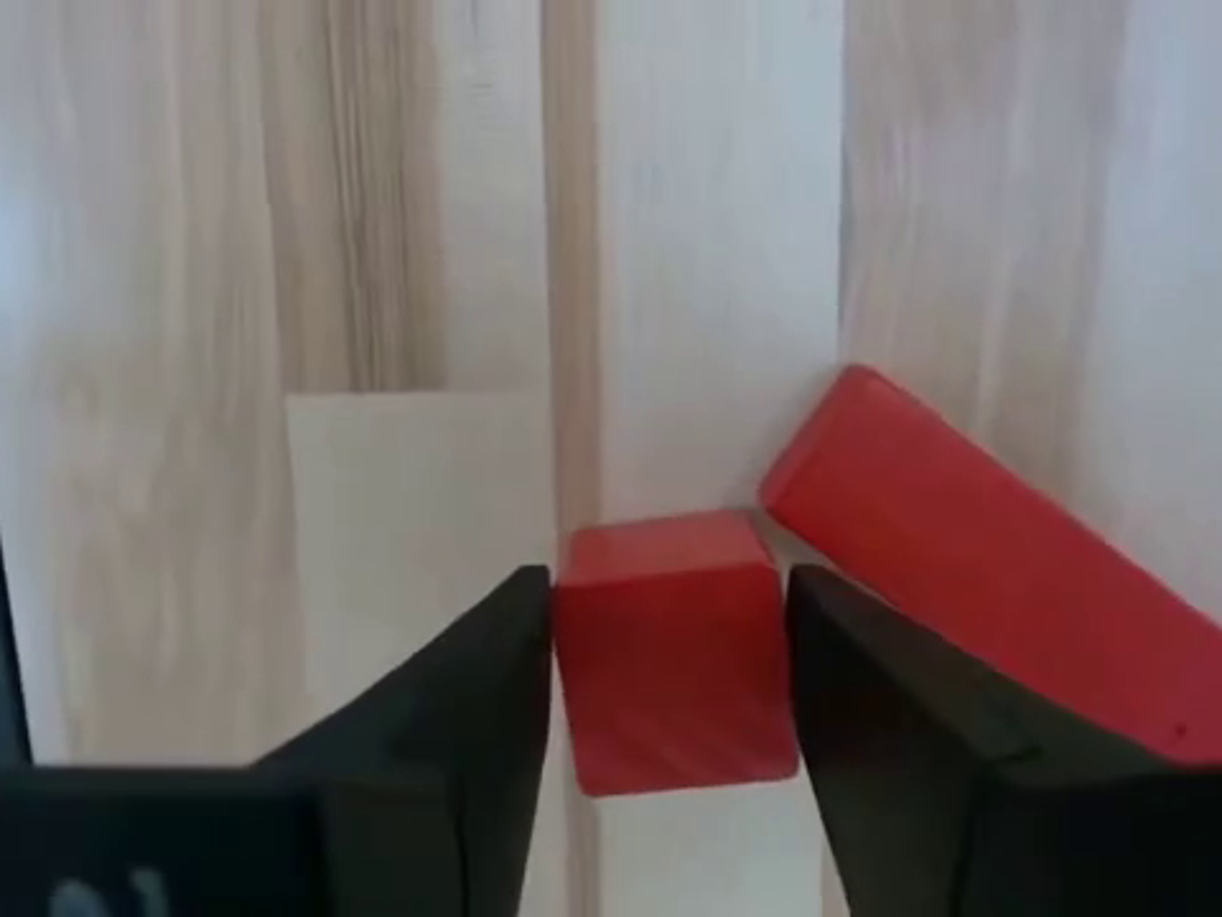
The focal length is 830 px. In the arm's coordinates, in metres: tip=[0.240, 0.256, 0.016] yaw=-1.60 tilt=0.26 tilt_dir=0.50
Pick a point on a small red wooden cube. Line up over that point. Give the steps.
Small red wooden cube: at (670, 648)
Going straight down, the gripper lands at: (665, 606)
Gap right in the image ≈ 0.001 m
Gap up in the image ≈ -0.002 m
Image right, in the arm's axes = (cos(yaw), sin(yaw)) = (cos(-1.60), sin(-1.60)) = (-0.029, -1.000)
Image up, in the arm's axes = (-sin(yaw), cos(yaw)) = (1.000, -0.029)
Move = gap right × image right + gap up × image up = 0.001 × (-0.029, -1.000) + (-0.002) × (1.000, -0.029) = (-0.002, -0.001) m
Target = tip + move = (0.240, 0.256) + (-0.002, -0.001) = (0.238, 0.255) m
Distance to move = √((-0.002)² + (-0.001)²) = 0.002 m
Lined up already (within 0.02 m)? 0.002 < 0.02, so yes
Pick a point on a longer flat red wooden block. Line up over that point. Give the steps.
Longer flat red wooden block: at (1024, 599)
Going straight down, the gripper lands at: (665, 606)
Gap right in the image ≈ 0.048 m
Gap up in the image ≈ 0.000 m
Image right, in the arm's axes = (cos(yaw), sin(yaw)) = (cos(-1.60), sin(-1.60)) = (-0.029, -1.000)
Image up, in the arm's axes = (-sin(yaw), cos(yaw)) = (1.000, -0.029)
Move = gap right × image right + gap up × image up = 0.048 × (-0.029, -1.000) + 0.000 × (1.000, -0.029) = (-0.001, -0.048) m
Target = tip + move = (0.240, 0.256) + (-0.001, -0.048) = (0.239, 0.208) m
Distance to move = √((-0.001)² + (-0.048)²) = 0.048 m
Lined up already (within 0.02 m)? 0.048 ≥ 0.02, so no
